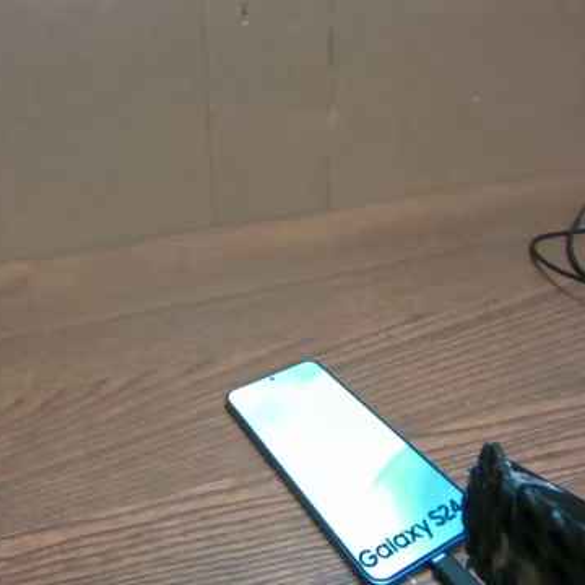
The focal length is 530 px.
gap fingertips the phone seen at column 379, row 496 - 23 centimeters
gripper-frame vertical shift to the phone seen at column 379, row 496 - down 15 centimeters
